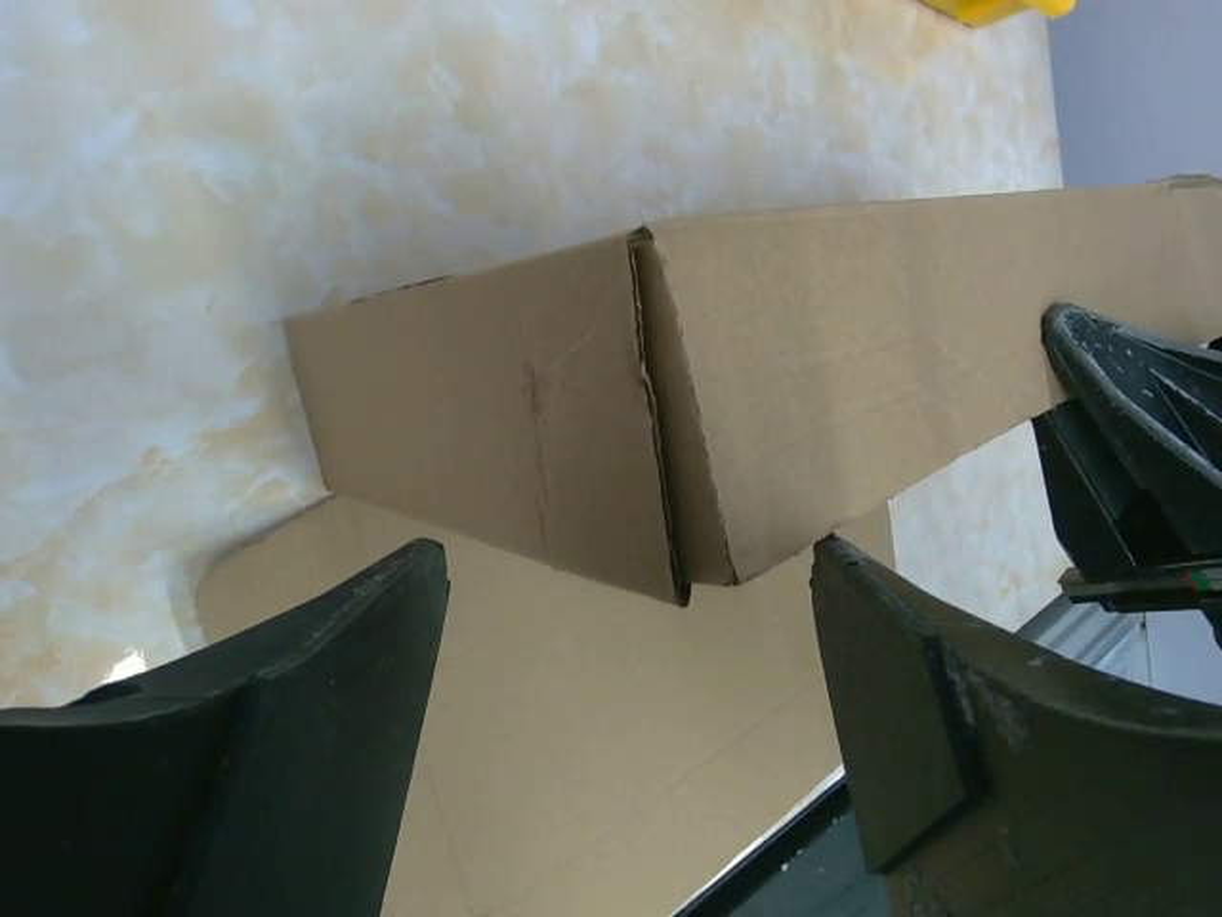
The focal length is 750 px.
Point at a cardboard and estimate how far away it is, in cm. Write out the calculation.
Location: (652, 409)
Edge pixels: (741, 216), (822, 534)
Span in pixels = √((822 − 741)² + (534 − 216)²) = 328 px
Real span ≈ 5.9 cm
Distance = focal length × real span ÷ span in pixels = 750 × 5.9 ÷ 328 = 13.5 cm
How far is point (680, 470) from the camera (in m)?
0.13
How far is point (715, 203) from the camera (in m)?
0.38
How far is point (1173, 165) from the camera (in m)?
0.62
